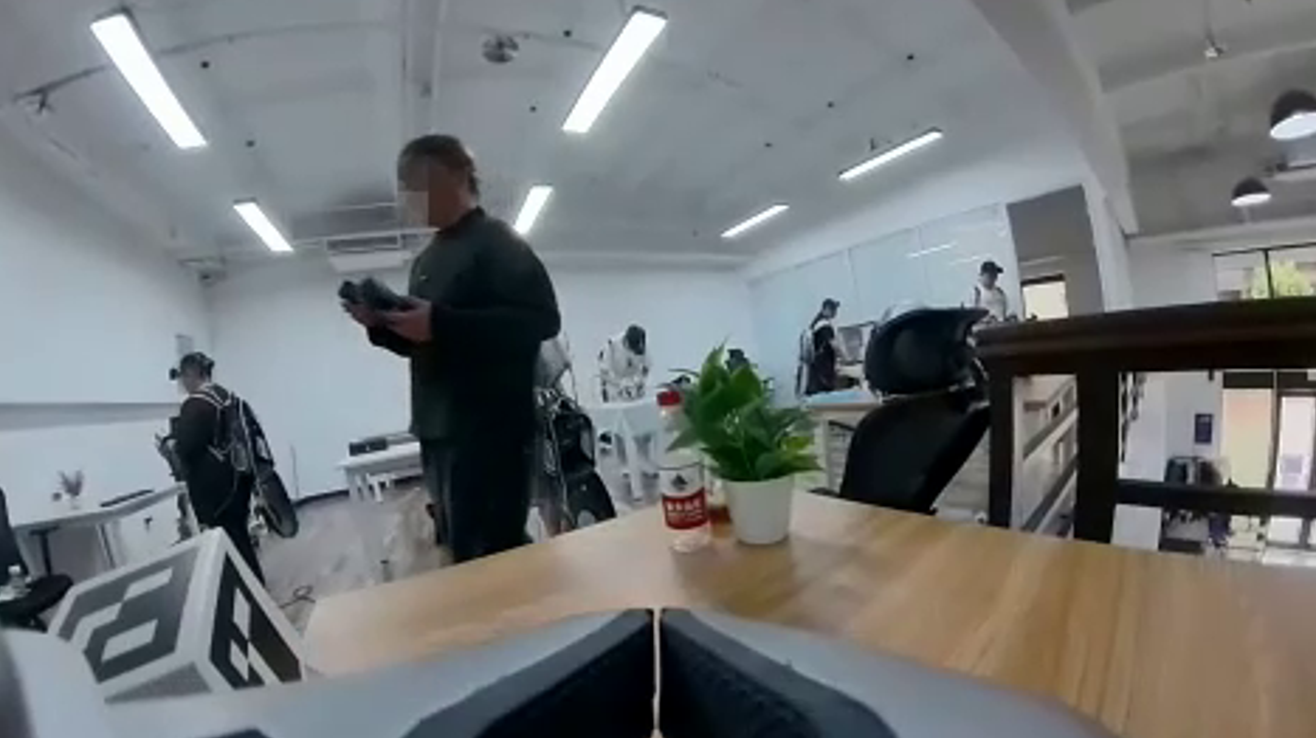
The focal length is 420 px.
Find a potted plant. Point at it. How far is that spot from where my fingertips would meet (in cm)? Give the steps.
Where the fingertips would meet: at (629, 602), depth ≈ 10.7 cm
Potted plant: at (753, 446), depth ≈ 53.4 cm
Forward = object depth − fingertip depth = 53.4 − 10.7 = 42.7 cm
Right of the fingertips ≈ 13.2 cm
Down from the fingertips ≈ 0.3 cm
Total distance = √(forward² + right² + down²) = √(42.7² + 13.2² + 0.3²) = 44.7 cm
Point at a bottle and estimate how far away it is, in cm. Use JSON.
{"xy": [680, 466], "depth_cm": 55.1}
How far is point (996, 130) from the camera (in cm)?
351.4
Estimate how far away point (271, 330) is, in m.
4.156
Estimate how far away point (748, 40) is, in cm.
282.2
